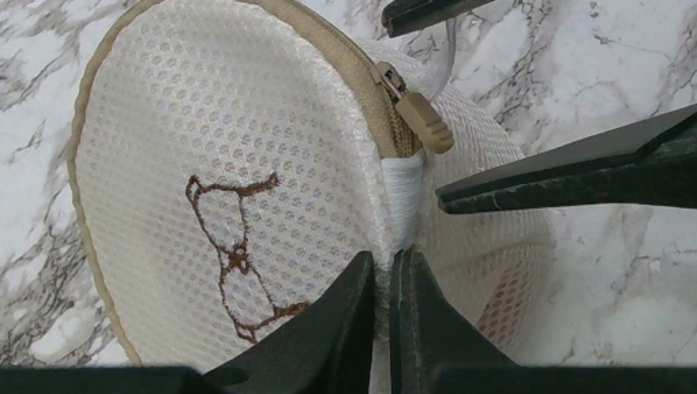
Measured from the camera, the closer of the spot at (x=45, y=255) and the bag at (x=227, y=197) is the bag at (x=227, y=197).
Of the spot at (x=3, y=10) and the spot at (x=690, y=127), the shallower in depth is the spot at (x=690, y=127).
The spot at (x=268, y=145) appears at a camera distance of 0.168 m.
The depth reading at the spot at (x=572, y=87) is 0.315 m.
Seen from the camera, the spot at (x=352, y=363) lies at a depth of 0.079 m.
